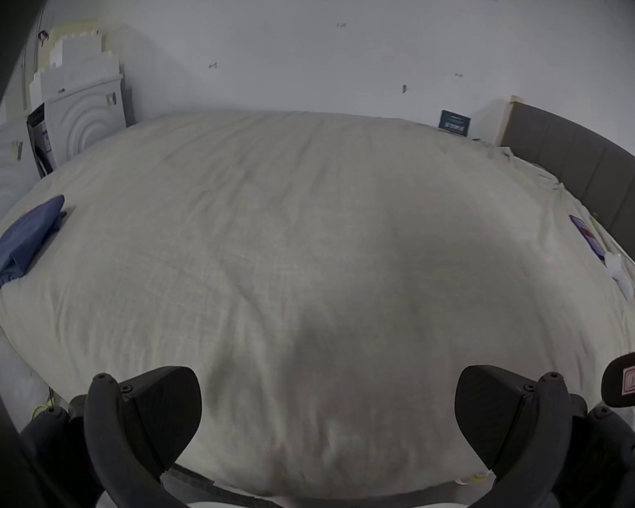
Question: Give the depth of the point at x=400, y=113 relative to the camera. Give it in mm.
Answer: Approx. 984 mm

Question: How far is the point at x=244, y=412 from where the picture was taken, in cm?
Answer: Approx. 12.3 cm

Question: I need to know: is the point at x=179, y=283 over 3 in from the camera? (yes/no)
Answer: Yes

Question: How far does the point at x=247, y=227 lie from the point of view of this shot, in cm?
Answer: Approx. 25.4 cm

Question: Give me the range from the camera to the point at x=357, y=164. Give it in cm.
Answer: Approx. 41.1 cm

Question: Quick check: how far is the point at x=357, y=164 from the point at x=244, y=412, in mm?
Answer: Approx. 413 mm

